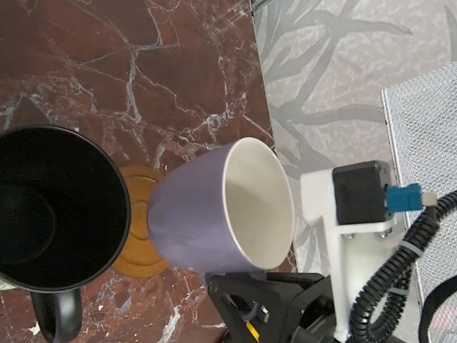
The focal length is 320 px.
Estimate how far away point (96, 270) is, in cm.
19.5
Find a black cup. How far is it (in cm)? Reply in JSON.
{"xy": [45, 202], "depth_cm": 25.9}
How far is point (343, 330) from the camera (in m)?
0.171
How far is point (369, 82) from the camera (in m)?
0.522
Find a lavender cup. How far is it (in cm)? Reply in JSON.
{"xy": [219, 214], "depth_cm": 19.2}
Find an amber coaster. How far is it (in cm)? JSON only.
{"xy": [138, 262], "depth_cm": 32.1}
